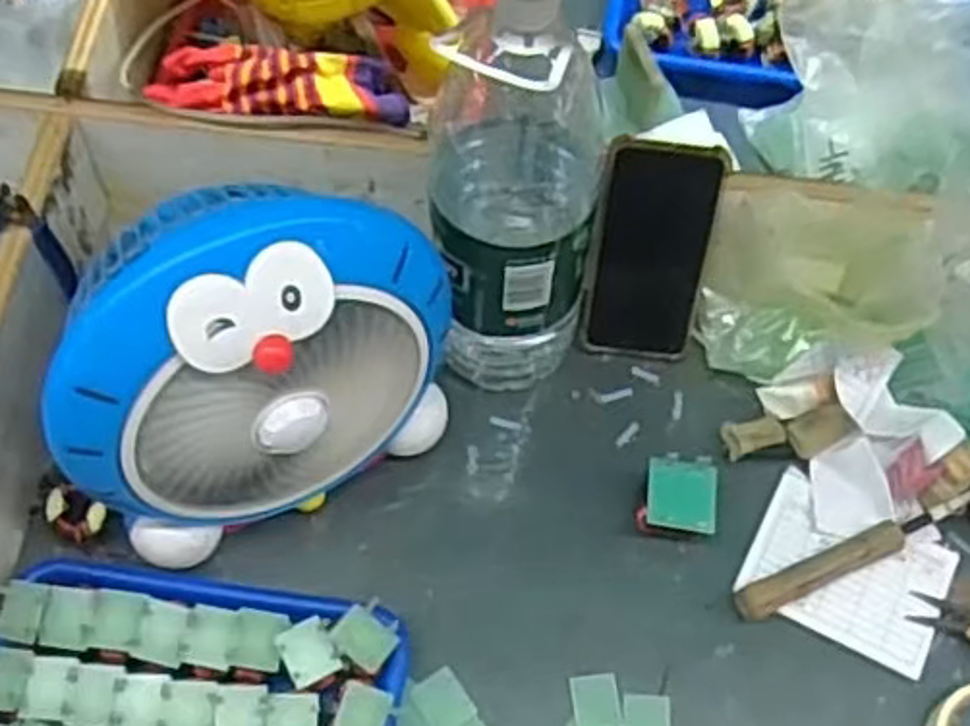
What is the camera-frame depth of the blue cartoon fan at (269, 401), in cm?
66.6
